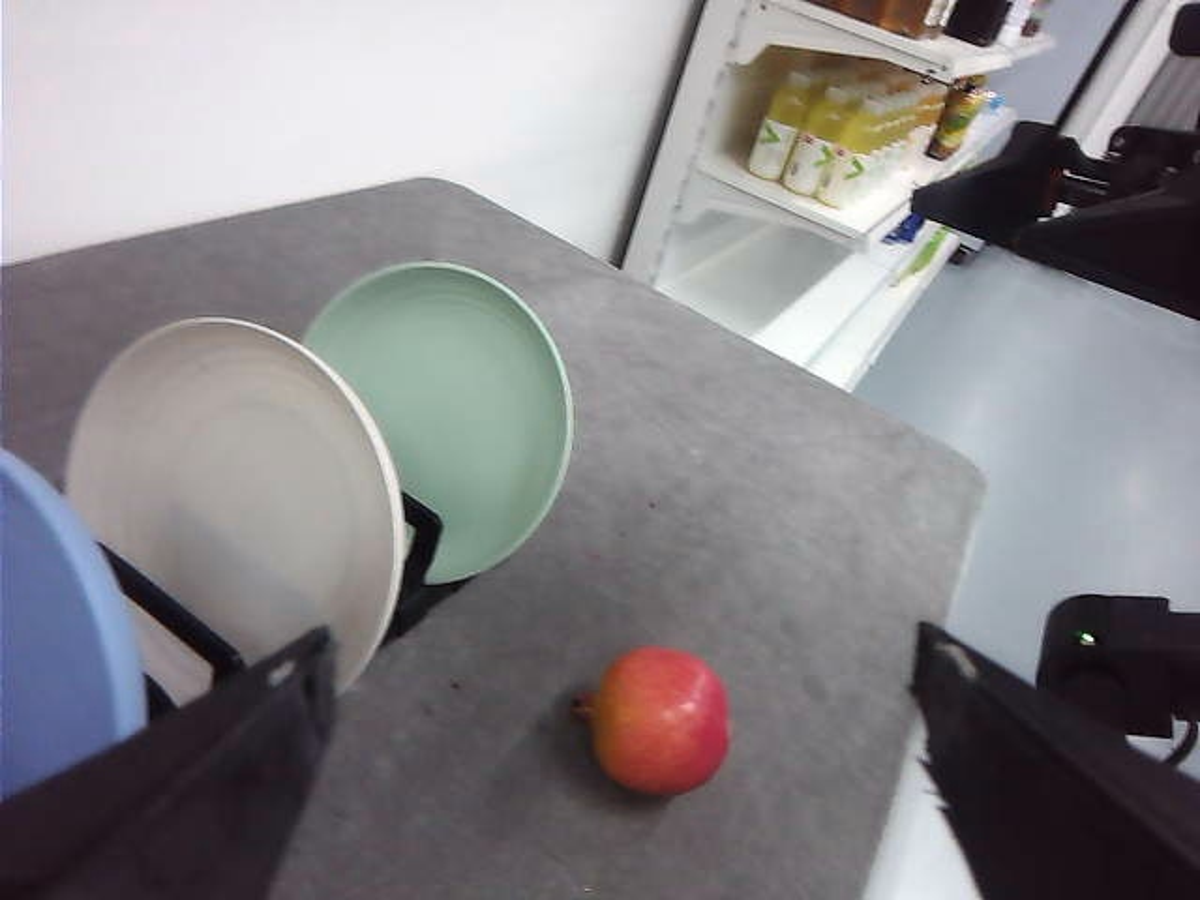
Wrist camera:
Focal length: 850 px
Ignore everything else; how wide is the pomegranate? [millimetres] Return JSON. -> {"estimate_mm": 83}
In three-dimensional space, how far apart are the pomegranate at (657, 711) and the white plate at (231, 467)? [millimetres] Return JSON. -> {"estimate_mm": 259}
